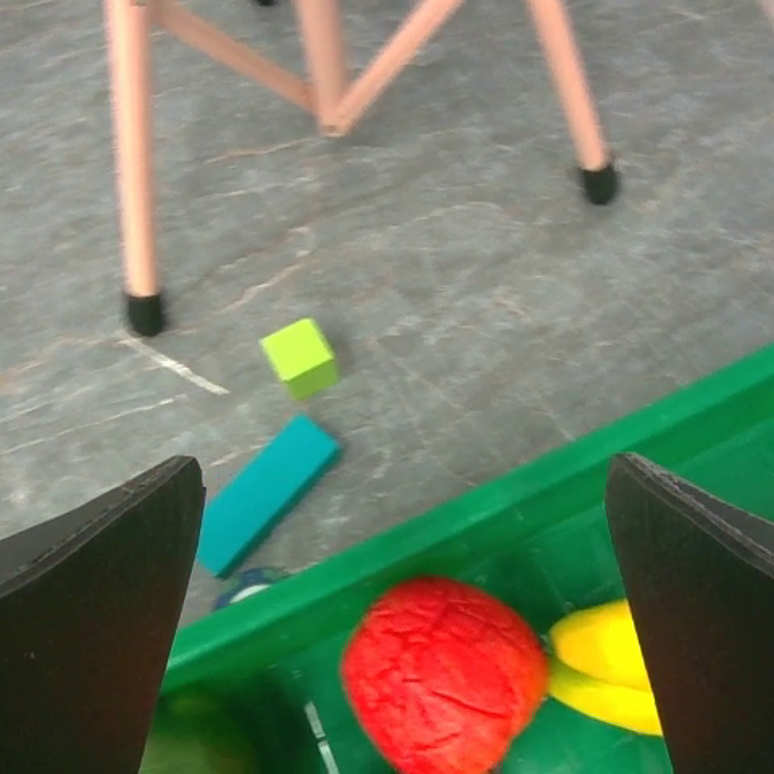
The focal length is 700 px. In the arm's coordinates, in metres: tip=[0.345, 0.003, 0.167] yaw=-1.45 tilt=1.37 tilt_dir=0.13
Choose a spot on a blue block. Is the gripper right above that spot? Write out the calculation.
Blue block: at (295, 458)
Where the gripper would land: (422, 575)
Offset right in the picture ~ -0.056 m
Offset up in the picture ~ 0.059 m
Picture right, in the arm's axes = (cos(yaw), sin(yaw)) = (cos(-1.45), sin(-1.45)) = (0.121, -0.993)
Picture up, in the arm's axes = (-sin(yaw), cos(yaw)) = (0.993, 0.121)
Move = offset right * picture right + offset up * picture up = -0.056 * (0.121, -0.993) + 0.059 * (0.993, 0.121) = (0.052, 0.063) m
Target = tip + move = (0.345, 0.003) + (0.052, 0.063) = (0.397, 0.066) m
Distance to move = sqrt(0.052**2 + 0.063**2) = 0.082 m
Lined up (within 0.02 m)? 0.082 >= 0.02, so no
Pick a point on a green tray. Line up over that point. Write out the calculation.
Green tray: at (752, 431)
Where the gripper would land: (422, 575)
Offset right in the picture ~ 0.143 m
Offset up in the picture ~ 0.070 m
Picture right, in the arm's axes = (cos(yaw), sin(yaw)) = (cos(-1.45), sin(-1.45)) = (0.121, -0.993)
Picture up, in the arm's axes = (-sin(yaw), cos(yaw)) = (0.993, 0.121)
Move = offset right * picture right + offset up * picture up = 0.143 * (0.121, -0.993) + 0.070 * (0.993, 0.121) = (0.087, -0.134) m
Target = tip + move = (0.345, 0.003) + (0.087, -0.134) = (0.432, -0.131) m
Distance to move = sqrt(0.087**2 + (-0.134)**2) = 0.160 m
Lined up before the move (within 0.02 m)? 0.160 >= 0.02, so no
